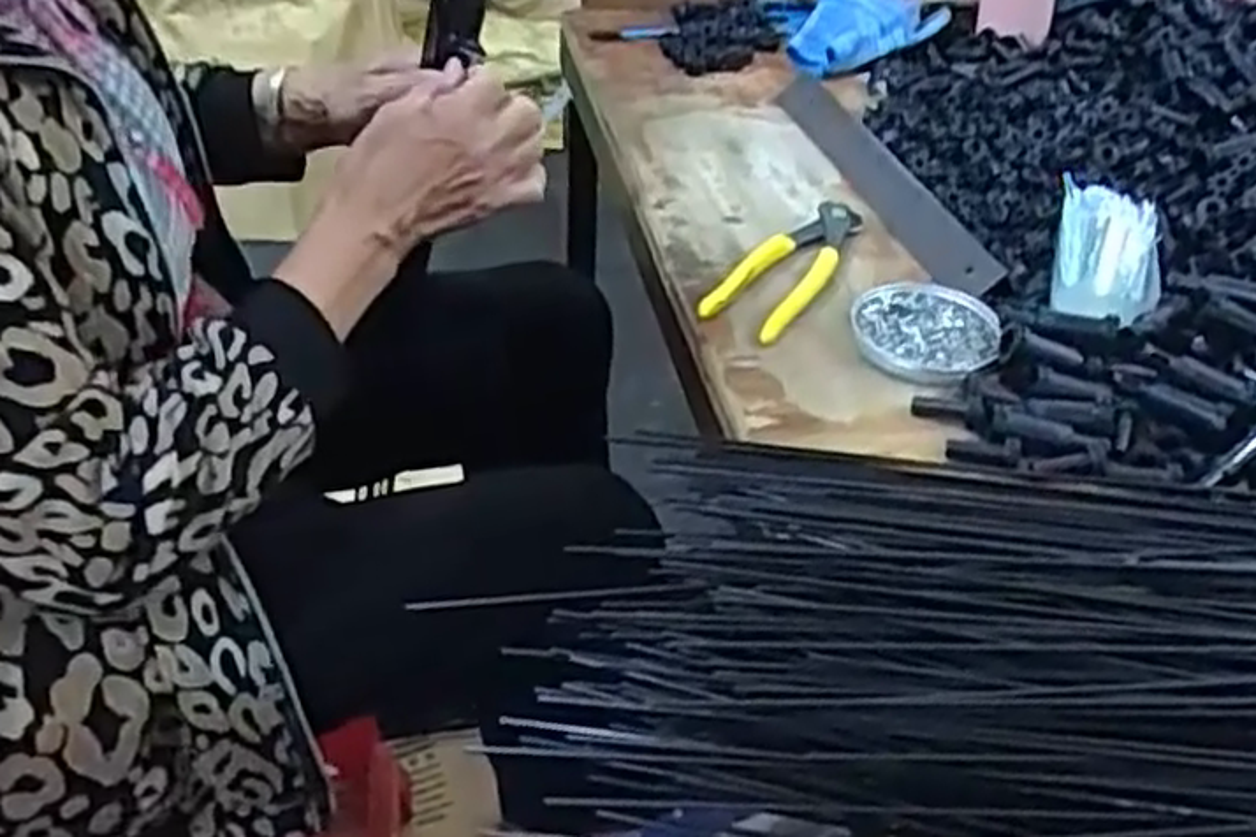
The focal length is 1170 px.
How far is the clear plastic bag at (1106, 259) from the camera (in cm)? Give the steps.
Edges: (1105, 186), (1105, 318)
Actual size parallel to the image plane ~ 8.4 cm
Size in the image = 318 - 186 = 132 px
Distance from the camera = focal length * actual size / size in the image = 1170 * 8.4 / 132 = 74.5 cm
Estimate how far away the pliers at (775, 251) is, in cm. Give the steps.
Edges: (710, 319), (830, 200)
Actual size parallel to the image plane ~ 10.8 cm
Size in the image = sqrt((830 - 710)**2 + (319 - 200)**2) = 169 px
Distance from the camera = focal length * actual size / size in the image = 1170 * 10.8 / 169 = 74.8 cm
